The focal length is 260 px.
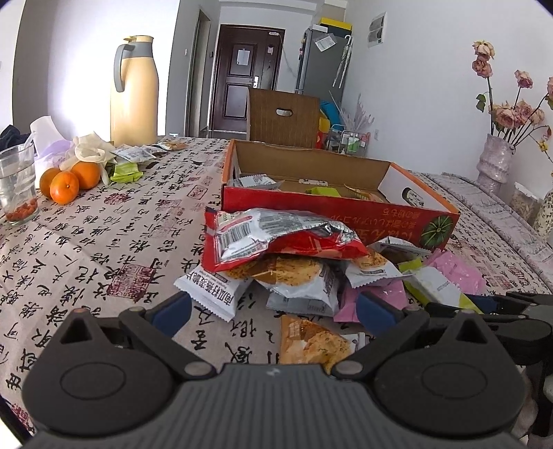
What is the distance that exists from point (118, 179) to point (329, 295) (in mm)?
392

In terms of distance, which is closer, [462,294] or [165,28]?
[462,294]

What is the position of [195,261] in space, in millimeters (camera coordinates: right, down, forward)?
(-81, 33, 256)

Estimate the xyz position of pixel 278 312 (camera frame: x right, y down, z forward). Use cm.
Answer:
(0.3, 7.1, 21.5)

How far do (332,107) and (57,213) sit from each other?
2808 mm

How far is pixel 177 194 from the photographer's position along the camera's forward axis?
0.38 m

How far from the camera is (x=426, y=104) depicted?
1.24 metres

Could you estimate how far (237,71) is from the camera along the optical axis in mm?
4123

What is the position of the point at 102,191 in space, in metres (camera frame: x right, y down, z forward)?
(-0.290, -0.066, 0.362)

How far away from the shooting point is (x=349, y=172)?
1.639 ft

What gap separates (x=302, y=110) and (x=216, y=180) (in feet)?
3.29

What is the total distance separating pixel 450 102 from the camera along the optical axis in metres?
1.01

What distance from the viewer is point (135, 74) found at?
0.49 metres

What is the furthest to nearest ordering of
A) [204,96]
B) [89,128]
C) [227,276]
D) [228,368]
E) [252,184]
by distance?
[204,96] → [89,128] → [252,184] → [227,276] → [228,368]

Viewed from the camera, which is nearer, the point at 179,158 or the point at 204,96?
the point at 179,158

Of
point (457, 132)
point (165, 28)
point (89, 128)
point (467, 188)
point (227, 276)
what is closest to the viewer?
point (227, 276)

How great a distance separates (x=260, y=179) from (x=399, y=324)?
11.91 inches

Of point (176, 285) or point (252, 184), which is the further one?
point (252, 184)

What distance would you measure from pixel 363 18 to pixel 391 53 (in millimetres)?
1033

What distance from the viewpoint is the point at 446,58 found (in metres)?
0.97

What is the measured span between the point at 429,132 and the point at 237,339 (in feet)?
5.09

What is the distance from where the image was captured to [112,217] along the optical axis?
11.82 inches

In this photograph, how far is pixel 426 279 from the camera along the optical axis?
0.24 m
